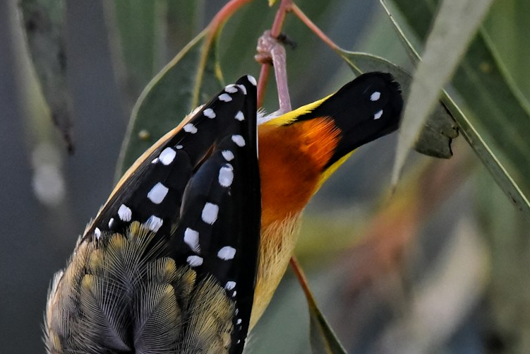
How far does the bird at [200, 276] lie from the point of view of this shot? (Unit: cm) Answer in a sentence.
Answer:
From where the picture was taken, the bird at [200, 276] is about 23.9 cm away.
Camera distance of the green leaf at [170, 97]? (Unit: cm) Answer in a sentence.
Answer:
The estimated depth of the green leaf at [170, 97] from the camera is 26.4 cm.
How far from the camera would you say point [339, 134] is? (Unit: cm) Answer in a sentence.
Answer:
As far as I can tell, point [339, 134] is 24.7 cm from the camera.
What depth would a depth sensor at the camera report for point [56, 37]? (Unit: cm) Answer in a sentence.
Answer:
In camera coordinates, point [56, 37] has a depth of 24.2 cm.
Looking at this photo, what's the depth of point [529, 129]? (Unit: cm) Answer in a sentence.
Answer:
Relative to the camera, point [529, 129] sits at a depth of 24.8 cm.
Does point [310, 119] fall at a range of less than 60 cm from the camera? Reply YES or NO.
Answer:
YES.
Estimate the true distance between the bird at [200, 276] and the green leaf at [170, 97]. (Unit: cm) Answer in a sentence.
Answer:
The distance of the bird at [200, 276] from the green leaf at [170, 97] is about 4.2 cm.
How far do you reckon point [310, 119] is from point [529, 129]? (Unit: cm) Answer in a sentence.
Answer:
As the crow flies, point [310, 119] to point [529, 129] is 3.8 cm.
